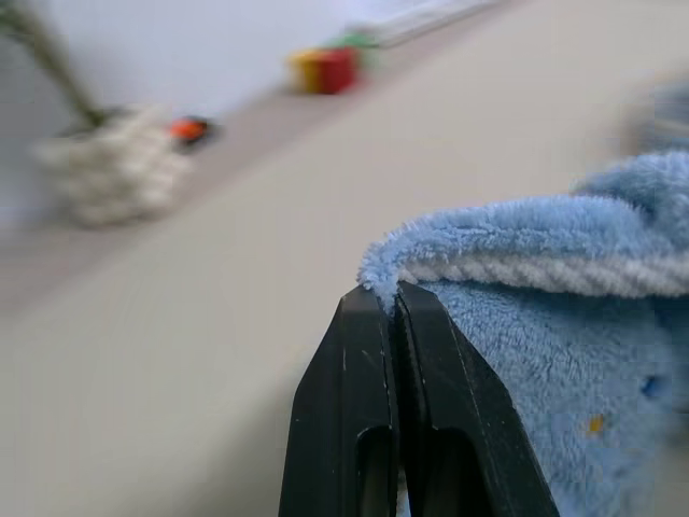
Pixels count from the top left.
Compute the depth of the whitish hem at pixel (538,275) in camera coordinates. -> Around 92mm
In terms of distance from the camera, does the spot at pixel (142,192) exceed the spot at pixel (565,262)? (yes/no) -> Yes
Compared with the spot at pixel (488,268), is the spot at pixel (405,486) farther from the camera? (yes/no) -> No
